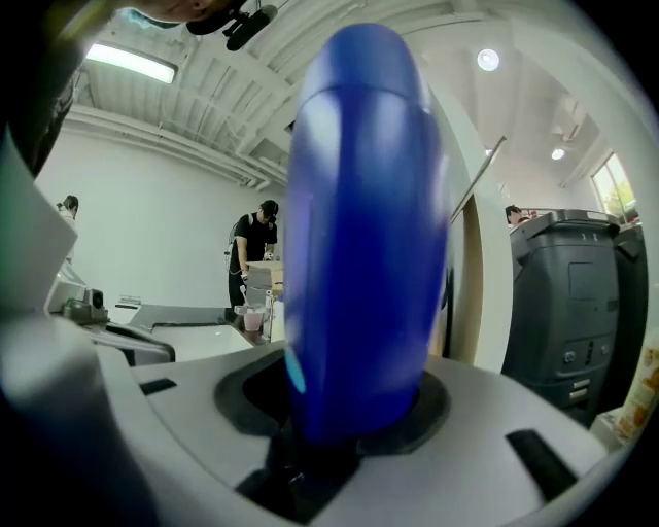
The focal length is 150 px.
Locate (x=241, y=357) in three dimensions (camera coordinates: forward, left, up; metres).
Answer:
(0.068, 0.047, -0.050)

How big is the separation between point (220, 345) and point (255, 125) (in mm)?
2372

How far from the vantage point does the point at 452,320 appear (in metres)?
0.987

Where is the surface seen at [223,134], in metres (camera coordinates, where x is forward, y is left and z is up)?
(1.593, 1.545, 1.853)

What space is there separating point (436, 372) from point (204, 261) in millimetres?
2722

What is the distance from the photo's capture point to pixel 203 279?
1.938 m

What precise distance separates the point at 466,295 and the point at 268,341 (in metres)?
0.836

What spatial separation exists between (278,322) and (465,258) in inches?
32.94

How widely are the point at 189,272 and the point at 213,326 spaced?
2.020m

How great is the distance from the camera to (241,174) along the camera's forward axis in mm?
2108

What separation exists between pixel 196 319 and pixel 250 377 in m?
0.709

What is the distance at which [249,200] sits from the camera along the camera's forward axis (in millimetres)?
2523

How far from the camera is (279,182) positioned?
2.676 m

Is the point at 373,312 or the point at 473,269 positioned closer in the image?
the point at 373,312

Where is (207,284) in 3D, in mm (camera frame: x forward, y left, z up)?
(1983, 1872, -335)

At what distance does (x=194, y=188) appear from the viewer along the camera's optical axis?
1.775 meters

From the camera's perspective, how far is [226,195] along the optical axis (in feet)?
7.173

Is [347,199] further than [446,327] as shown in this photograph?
No

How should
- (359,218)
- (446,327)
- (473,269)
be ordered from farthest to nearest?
(446,327)
(473,269)
(359,218)

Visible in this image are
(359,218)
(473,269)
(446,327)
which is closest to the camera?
(359,218)

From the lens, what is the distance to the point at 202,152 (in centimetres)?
156.9

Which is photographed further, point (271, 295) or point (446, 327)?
point (446, 327)

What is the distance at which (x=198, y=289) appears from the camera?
1.869 m
